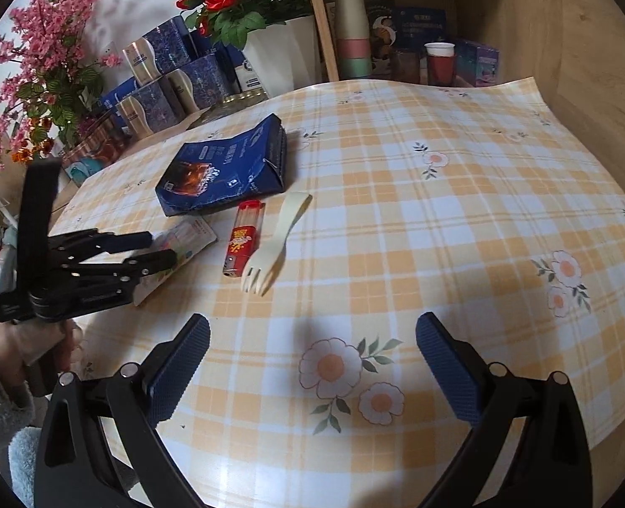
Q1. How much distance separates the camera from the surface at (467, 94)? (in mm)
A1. 361 millimeters

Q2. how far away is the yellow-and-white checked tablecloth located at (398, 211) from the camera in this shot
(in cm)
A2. 21.4 centimeters

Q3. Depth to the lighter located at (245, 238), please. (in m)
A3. 0.216 meters

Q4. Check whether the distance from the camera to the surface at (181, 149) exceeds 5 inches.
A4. yep

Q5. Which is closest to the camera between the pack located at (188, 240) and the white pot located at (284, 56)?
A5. the pack

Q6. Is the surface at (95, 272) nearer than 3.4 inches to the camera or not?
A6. nope

